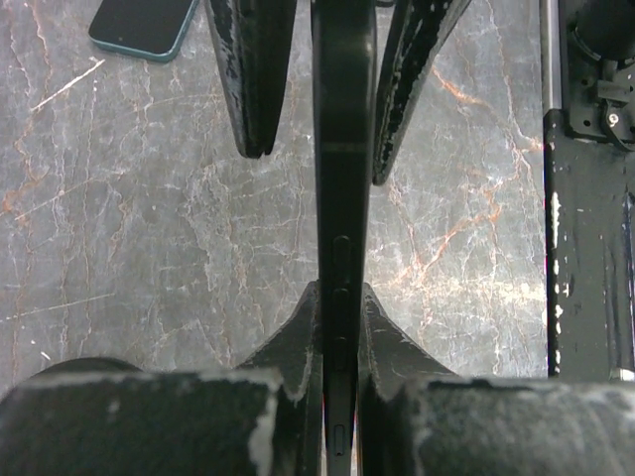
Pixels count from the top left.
Is pixel 348,229 nearer the camera than pixel 462,302, or is it the reverse? Answer in a sentence.

Pixel 348,229 is closest.

Distance from pixel 486,31 to pixel 430,60? Answer in a sentence.

It comes to 0.364 meters.

How far from pixel 348,229 is pixel 462,302? Tell me briefly.

About 0.265 meters.

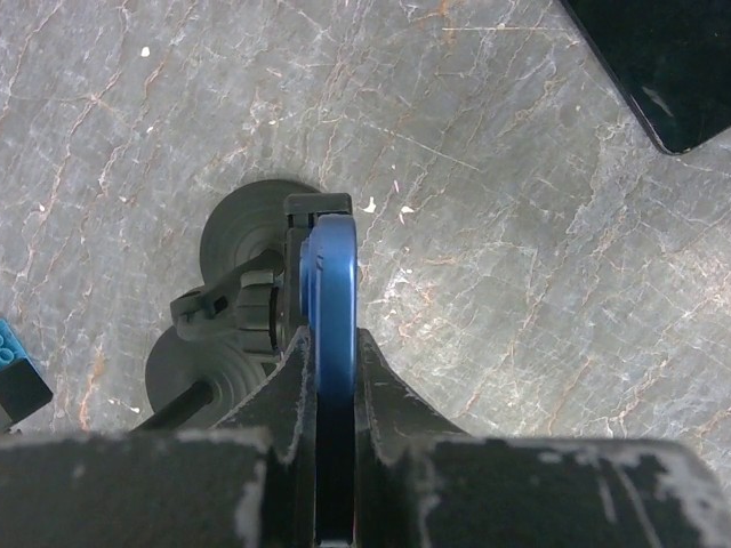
Distance from pixel 439,324 to pixel 39,396? Answer in a sentence.

It comes to 0.239 meters.

How far from pixel 313,191 is pixel 199,79? Tell me briefly.

About 0.118 meters.

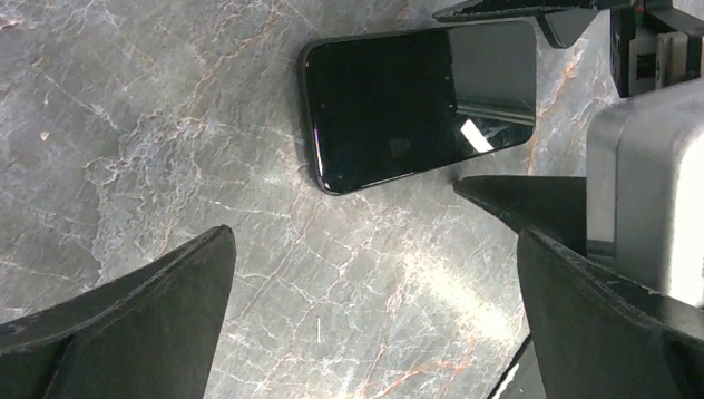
Distance from pixel 595,108 to pixel 322,130? Answer in a sentence.

It comes to 0.209 meters.

How far from pixel 230,265 is pixel 643,258? Tell me briefly.

About 0.110 meters.

